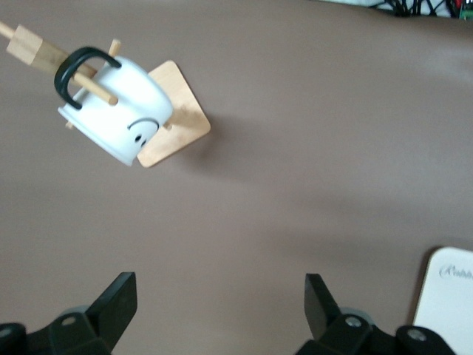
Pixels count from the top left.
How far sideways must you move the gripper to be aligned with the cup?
Roughly 10.7cm to the left for the cup.
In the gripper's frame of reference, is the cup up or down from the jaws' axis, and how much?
10.4cm up in the tool frame.
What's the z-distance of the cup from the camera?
Looks like 28.8cm.
